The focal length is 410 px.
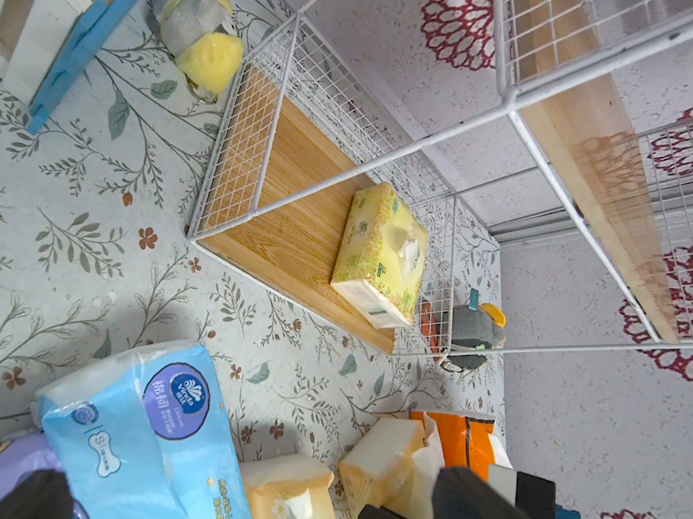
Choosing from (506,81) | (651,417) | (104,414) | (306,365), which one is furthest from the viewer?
(651,417)

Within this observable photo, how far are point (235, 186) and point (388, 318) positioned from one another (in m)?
0.230

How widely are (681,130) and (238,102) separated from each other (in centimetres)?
66.2

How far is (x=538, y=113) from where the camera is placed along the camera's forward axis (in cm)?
18.1

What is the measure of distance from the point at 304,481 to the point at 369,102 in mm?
458

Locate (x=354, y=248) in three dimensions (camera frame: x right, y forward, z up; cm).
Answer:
(0.3, 43.8, 1.1)

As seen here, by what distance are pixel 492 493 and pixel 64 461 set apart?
0.203m

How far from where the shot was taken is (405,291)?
0.453 meters

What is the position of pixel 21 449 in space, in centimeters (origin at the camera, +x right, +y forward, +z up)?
(-15.7, 16.8, -8.7)

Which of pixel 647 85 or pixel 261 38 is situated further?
pixel 647 85

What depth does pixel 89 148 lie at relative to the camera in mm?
260

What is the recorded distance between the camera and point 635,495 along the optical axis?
0.701 m

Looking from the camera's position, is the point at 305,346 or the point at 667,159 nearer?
the point at 305,346

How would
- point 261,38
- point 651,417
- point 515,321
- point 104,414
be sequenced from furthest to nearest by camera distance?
1. point 515,321
2. point 651,417
3. point 261,38
4. point 104,414

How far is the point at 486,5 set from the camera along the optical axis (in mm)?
532

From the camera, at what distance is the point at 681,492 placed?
0.677 metres

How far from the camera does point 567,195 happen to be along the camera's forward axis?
0.748ft

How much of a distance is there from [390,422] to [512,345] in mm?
490

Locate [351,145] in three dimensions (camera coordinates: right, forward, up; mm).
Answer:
(1, 536, 138)

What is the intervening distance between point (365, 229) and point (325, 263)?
0.054m

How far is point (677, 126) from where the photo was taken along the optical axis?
2.283ft

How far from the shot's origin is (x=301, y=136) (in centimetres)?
43.5

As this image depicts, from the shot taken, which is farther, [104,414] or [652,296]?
[652,296]
